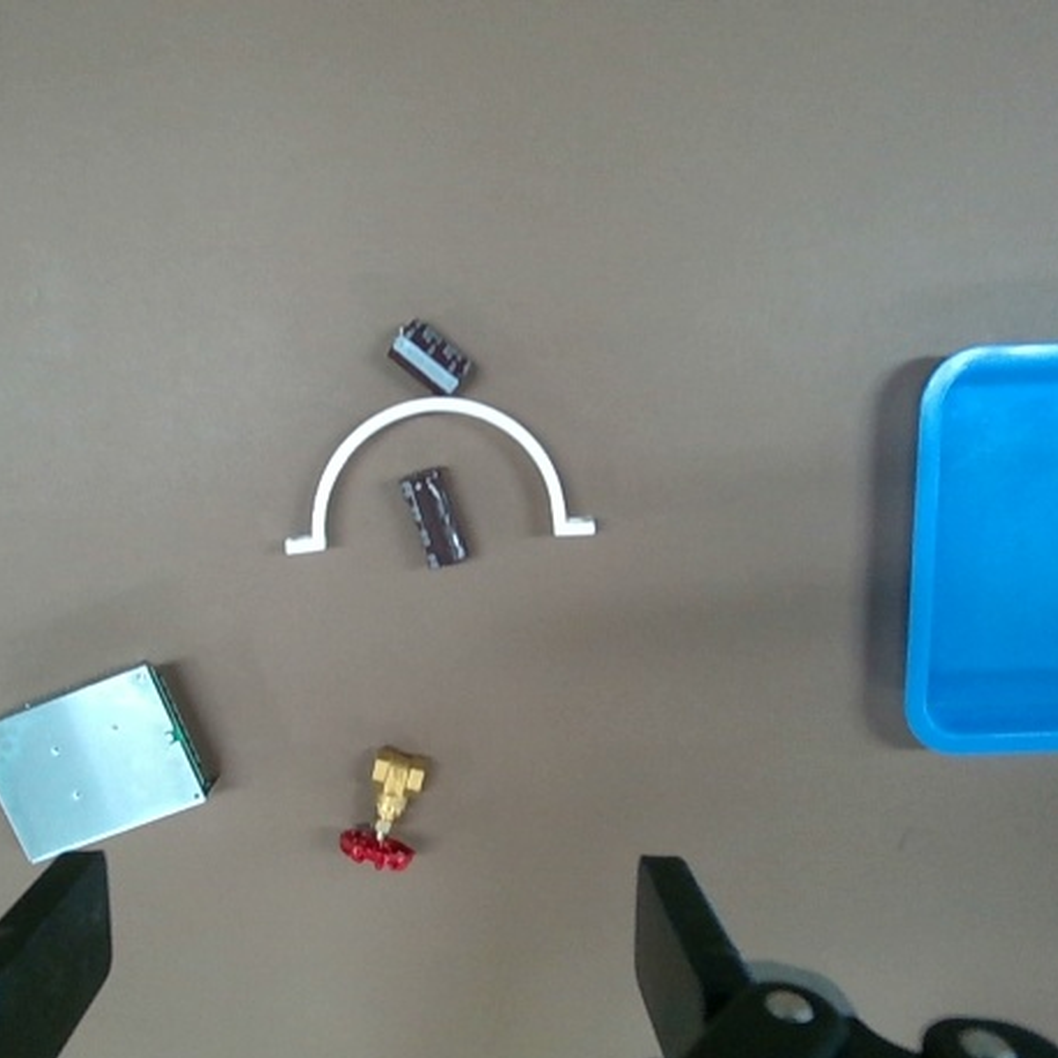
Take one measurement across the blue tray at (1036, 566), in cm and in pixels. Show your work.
Actual size ≈ 26.0 cm
Opposite edges: (1033, 346), (1033, 751)
Apparent size = 751 − 346 = 405 px
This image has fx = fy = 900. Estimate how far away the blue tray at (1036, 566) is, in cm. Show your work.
Depth = focal length × actual size ÷ apparent size = 900 × 26.0 ÷ 405 = 57.8 cm
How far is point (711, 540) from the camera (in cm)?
59.7
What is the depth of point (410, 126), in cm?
55.7
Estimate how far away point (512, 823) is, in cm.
63.0
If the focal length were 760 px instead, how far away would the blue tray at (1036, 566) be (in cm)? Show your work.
Depth = focal length × actual size ÷ apparent size = 760 × 26.0 ÷ 405 = 48.8 cm
